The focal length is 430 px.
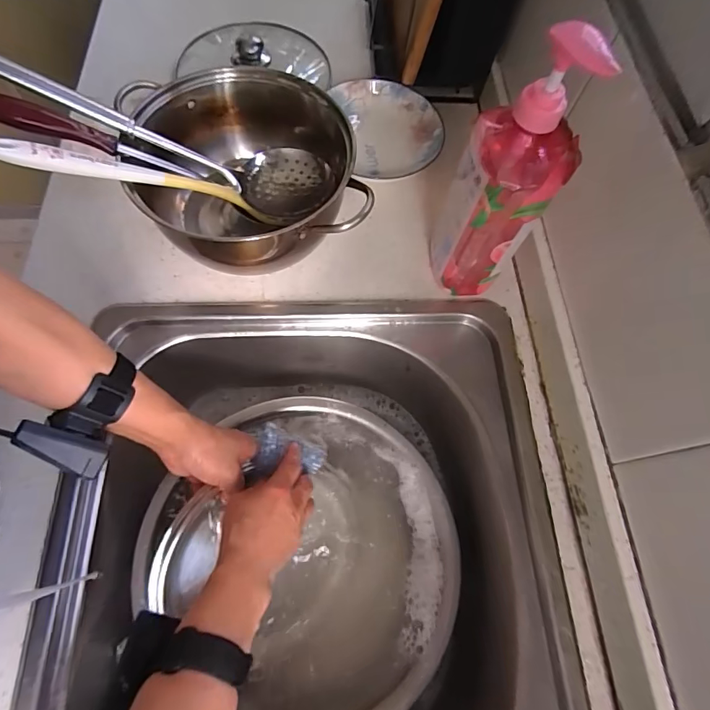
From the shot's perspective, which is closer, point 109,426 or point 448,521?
point 109,426

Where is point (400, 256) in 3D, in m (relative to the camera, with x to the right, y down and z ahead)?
(0.055, -0.121, 0.527)

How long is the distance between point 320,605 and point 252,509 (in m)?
0.184

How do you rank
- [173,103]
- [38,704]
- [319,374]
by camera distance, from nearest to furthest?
1. [38,704]
2. [173,103]
3. [319,374]

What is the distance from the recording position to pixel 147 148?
434 millimetres

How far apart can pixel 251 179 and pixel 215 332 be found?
190 millimetres

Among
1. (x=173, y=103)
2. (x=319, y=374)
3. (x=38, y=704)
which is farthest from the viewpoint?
(x=319, y=374)

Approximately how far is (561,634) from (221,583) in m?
0.295

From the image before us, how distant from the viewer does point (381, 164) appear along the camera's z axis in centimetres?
56.9

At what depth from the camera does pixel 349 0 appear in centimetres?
77.7

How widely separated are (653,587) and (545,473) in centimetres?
12.0

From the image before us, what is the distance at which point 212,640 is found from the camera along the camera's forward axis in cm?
31.2

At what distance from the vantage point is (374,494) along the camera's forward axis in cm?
54.3

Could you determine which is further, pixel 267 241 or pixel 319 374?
pixel 319 374

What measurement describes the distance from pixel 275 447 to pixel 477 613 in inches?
10.82

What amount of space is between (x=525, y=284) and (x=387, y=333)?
0.161 metres

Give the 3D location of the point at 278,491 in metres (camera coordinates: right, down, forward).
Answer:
(-0.074, 0.130, 0.419)

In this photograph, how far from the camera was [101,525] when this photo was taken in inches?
18.44

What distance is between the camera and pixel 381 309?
48.7cm

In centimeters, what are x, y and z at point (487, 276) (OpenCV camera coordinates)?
(14.3, -8.6, 46.8)

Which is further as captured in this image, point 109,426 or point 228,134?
point 228,134

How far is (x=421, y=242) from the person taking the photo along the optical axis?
21.02 inches

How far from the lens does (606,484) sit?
0.385 metres
